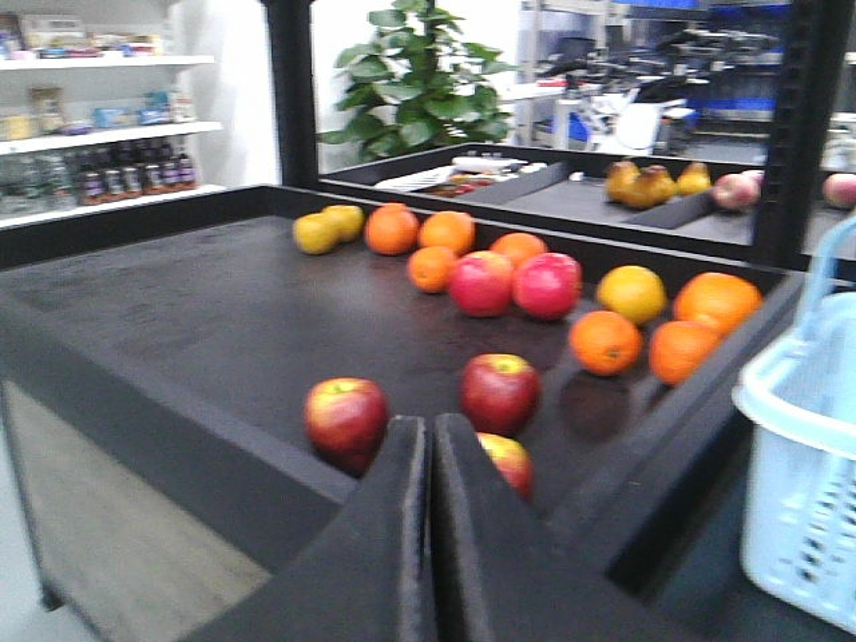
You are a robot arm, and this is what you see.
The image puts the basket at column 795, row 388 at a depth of forty-seven centimetres.
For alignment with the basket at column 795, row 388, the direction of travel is right.
